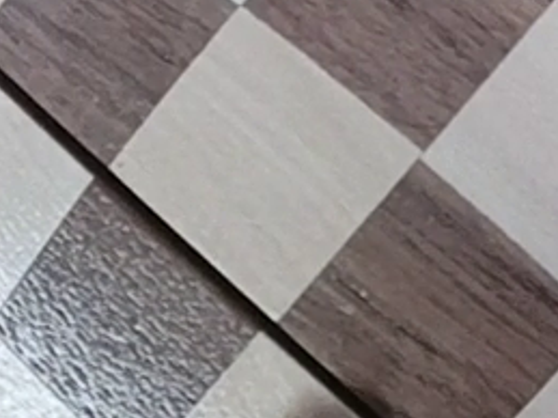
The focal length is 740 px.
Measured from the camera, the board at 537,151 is 87mm away.
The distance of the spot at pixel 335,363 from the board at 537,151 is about 37mm.
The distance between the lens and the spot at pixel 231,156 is 95mm.
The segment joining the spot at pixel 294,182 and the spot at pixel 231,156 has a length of 9mm.
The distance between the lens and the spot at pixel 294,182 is 93mm.
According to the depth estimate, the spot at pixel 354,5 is 92mm from the camera.
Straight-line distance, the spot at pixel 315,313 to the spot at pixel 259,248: 11mm.
